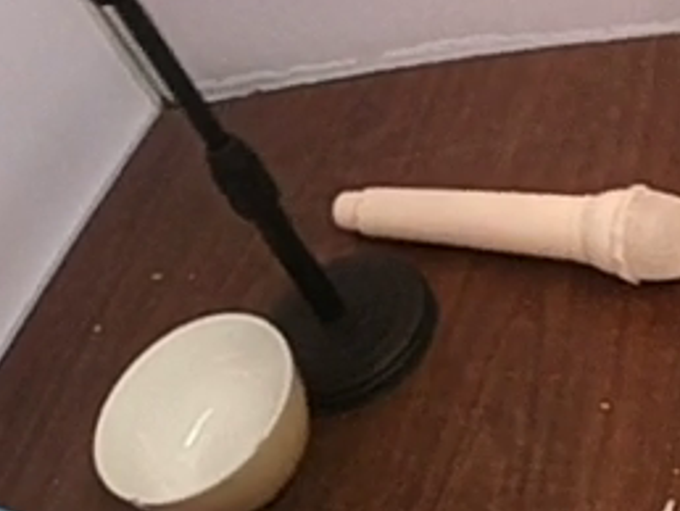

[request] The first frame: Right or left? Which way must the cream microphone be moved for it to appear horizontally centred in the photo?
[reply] Left.
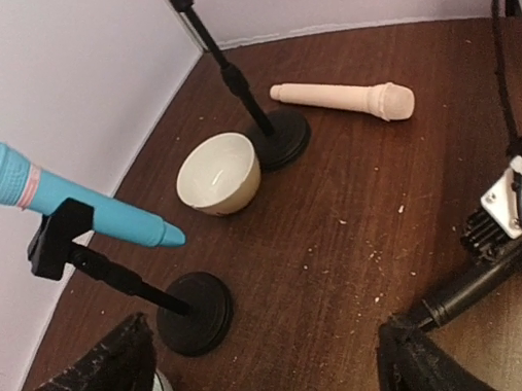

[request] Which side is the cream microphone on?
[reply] Right.
